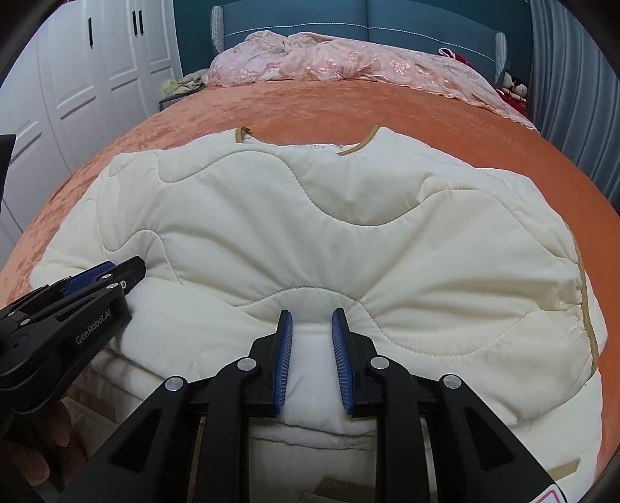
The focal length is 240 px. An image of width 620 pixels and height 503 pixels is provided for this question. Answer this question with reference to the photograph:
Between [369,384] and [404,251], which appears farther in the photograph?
[404,251]

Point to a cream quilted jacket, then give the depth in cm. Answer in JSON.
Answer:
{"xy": [310, 231], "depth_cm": 12.5}

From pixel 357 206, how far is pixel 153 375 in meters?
0.142

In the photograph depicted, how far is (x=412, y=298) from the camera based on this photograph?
0.107 metres

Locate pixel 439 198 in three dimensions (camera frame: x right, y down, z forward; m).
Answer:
(0.071, -0.034, 0.116)

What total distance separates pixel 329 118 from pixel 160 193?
0.343 m

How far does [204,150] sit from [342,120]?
1.002ft

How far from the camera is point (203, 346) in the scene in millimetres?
104

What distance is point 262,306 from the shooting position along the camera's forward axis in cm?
12.4

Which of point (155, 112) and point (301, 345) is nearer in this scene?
point (301, 345)

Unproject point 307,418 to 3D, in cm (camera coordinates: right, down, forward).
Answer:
(-0.1, 5.9, 7.5)

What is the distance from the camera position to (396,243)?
11.8cm

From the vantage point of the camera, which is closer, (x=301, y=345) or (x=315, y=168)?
(x=301, y=345)

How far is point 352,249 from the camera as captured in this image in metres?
0.121

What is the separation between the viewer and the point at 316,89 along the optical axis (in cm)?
63.1

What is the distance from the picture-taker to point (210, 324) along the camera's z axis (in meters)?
0.113

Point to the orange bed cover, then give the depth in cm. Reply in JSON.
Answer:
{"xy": [426, 112], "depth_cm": 45.7}

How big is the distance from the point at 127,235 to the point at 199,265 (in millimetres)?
85

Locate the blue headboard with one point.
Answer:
(387, 19)

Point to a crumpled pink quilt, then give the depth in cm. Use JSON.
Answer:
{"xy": [329, 58], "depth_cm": 77.7}

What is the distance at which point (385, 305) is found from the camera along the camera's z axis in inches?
4.40
